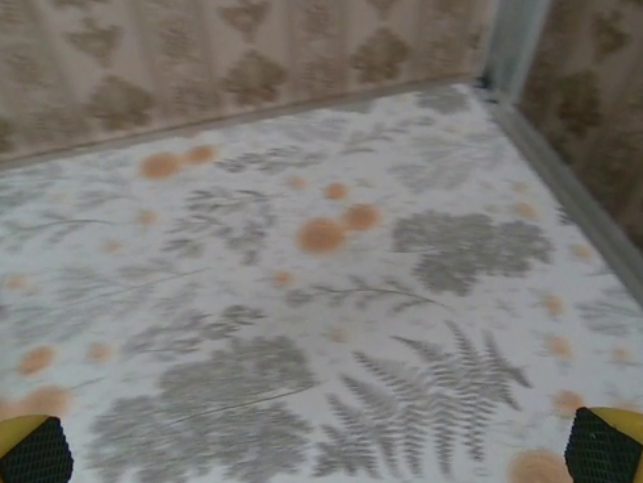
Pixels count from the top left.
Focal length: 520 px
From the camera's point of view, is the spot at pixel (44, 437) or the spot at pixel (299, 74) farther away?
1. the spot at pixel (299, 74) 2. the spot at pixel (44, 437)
1
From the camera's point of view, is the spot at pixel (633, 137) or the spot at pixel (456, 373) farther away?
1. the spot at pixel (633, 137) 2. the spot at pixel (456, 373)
1
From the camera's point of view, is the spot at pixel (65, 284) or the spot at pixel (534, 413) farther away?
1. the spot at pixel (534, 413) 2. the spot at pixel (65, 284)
2
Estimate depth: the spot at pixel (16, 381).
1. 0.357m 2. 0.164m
1
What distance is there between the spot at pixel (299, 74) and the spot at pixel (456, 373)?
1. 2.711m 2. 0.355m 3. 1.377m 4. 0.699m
2
